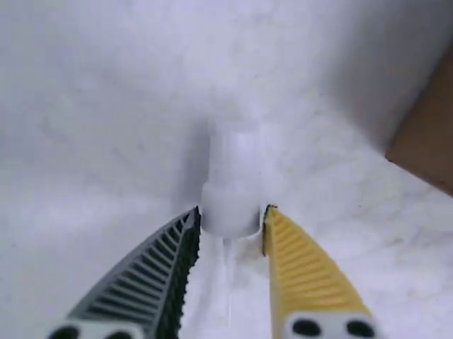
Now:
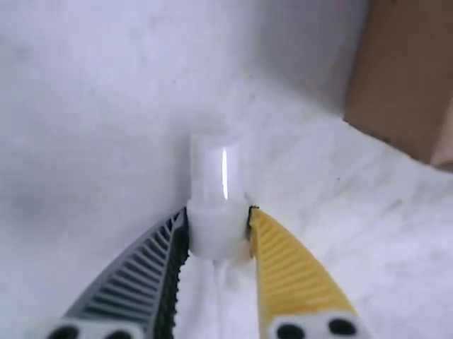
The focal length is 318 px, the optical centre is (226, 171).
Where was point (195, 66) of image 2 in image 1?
[278, 68]
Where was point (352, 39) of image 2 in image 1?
[413, 91]
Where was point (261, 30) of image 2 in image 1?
[345, 57]
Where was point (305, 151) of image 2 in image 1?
[342, 172]
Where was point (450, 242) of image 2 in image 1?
[428, 285]
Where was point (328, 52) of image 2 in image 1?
[391, 95]
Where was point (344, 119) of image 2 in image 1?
[385, 155]
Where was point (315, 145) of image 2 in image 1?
[351, 170]
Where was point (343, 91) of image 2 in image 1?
[391, 132]
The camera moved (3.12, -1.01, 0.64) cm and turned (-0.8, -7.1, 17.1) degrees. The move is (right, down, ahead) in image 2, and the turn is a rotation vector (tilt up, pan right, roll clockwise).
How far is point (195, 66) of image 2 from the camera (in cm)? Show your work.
Same point in image 1: (278, 68)
Lens distortion: small
Without the rotation = (278, 68) rotated by (0.8, 7.1, -17.1) degrees = (285, 44)
Parallax in x = 285 − 195 = 90 px
Pixels from centre = 285 − 226 = 59 px
Depth = (focal length × move right − pixels from centre × move ahead) / parallax = (318 × 3.12 − 59 × 0.64) / 90 = (992.16 − 37.76) / 90 = 954.4 / 90 = 10.6 cm
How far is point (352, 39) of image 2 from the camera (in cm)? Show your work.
Same point in image 1: (413, 91)
Lens distortion: small
Without the rotation = (413, 91) rotated by (0.8, 7.1, -17.1) degrees = (434, 17)
Parallax in x = 434 − 352 = 82 px
Pixels from centre = 434 − 226 = 208 px
Depth = (focal length × move right − pixels from centre × move ahead) / parallax = (318 × 3.12 − 208 × 0.64) / 82 = (992.16 − 133.12) / 82 = 859.04 / 82 = 10.5 cm
